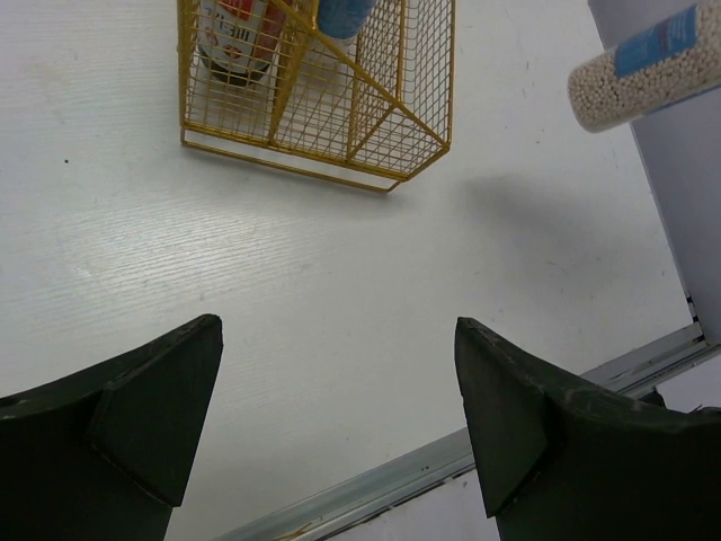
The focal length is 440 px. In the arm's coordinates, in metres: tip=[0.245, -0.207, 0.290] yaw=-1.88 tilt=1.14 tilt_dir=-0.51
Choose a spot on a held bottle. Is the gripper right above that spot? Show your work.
Held bottle: pixel (648, 73)
Where the gripper would land: (226, 353)
Gap right in the picture ≈ 0.268 m
Gap up in the picture ≈ 0.204 m
Picture right, in the arm's axes = (cos(yaw), sin(yaw)) = (cos(-1.88), sin(-1.88)) = (-0.304, -0.953)
Picture up, in the arm's axes = (-sin(yaw), cos(yaw)) = (0.953, -0.304)
Move = gap right × picture right + gap up × picture up = 0.268 × (-0.304, -0.953) + 0.204 × (0.953, -0.304) = (0.113, -0.317) m
Target = tip + move = (0.245, -0.207) + (0.113, -0.317) = (0.358, -0.524) m
Distance to move = √(0.113² + (-0.317)²) = 0.337 m
Lined up (within 0.02 m)? 0.337 ≥ 0.02, so no
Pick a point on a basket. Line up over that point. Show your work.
Basket: pixel (316, 158)
Where the gripper would land: (226, 353)
Gap right in the picture ≈ 0.065 m
Gap up in the picture ≈ 0.180 m
Picture right, in the arm's axes = (cos(yaw), sin(yaw)) = (cos(-1.88), sin(-1.88)) = (-0.304, -0.953)
Picture up, in the arm's axes = (-sin(yaw), cos(yaw)) = (0.953, -0.304)
Move = gap right × picture right + gap up × picture up = 0.065 × (-0.304, -0.953) + 0.180 × (0.953, -0.304) = (0.152, -0.117) m
Target = tip + move = (0.245, -0.207) + (0.152, -0.117) = (0.397, -0.324) m
Distance to move = √(0.152² + (-0.117)²) = 0.192 m
Lined up before moving (within 0.02 m)? 0.192 ≥ 0.02, so no
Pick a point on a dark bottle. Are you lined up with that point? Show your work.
Dark bottle: pixel (237, 34)
Where the gripper would land: (226, 353)
Gap right in the picture ≈ -0.023 m (measured parallel to the ground, though from here the point appears right of the landing spot)
Gap up in the picture ≈ 0.229 m
Picture right, in the arm's axes = (cos(yaw), sin(yaw)) = (cos(-1.88), sin(-1.88)) = (-0.304, -0.953)
Picture up, in the arm's axes = (-sin(yaw), cos(yaw)) = (0.953, -0.304)
Move = gap right × picture right + gap up × picture up = -0.023 × (-0.304, -0.953) + 0.229 × (0.953, -0.304) = (0.225, -0.048) m
Target = tip + move = (0.245, -0.207) + (0.225, -0.048) = (0.470, -0.255) m
Distance to move = √(0.225² + (-0.048)²) = 0.230 m
Lined up (within 0.02 m)? 0.230 ≥ 0.02, so no
